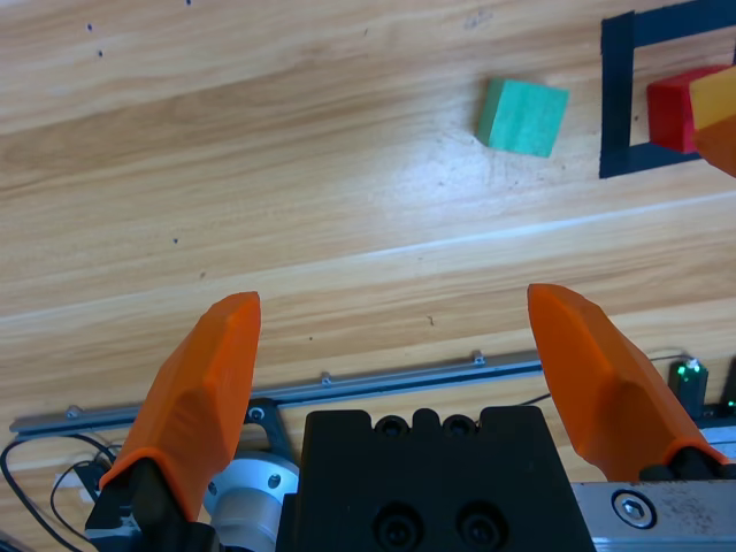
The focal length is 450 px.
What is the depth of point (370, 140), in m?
0.321
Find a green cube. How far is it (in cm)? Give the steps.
Location: (524, 116)
Opposite edges: (479, 110), (561, 124)
Size in pixels = sqrt((561 - 479)**2 + (124 - 110)**2) = 83 px
Real size ~ 5.5 cm
Distance from the camera = focal length * real size / size in pixels = 450 * 5.5 / 83 = 29.8 cm
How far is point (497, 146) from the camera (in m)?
0.280
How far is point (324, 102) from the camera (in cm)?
31.1
